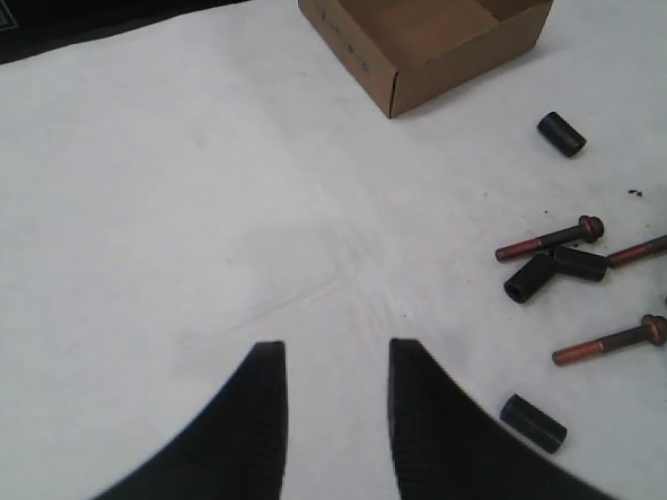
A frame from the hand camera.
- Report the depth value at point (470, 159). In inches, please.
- Around 16.8 inches.
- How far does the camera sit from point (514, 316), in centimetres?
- About 37.2 centimetres.
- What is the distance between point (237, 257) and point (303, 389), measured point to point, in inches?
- ~4.1 inches
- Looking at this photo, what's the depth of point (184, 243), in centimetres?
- Roughly 39.6 centimetres.
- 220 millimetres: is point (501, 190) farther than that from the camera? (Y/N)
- Y
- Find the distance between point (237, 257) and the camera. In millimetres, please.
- Depth: 391 millimetres.
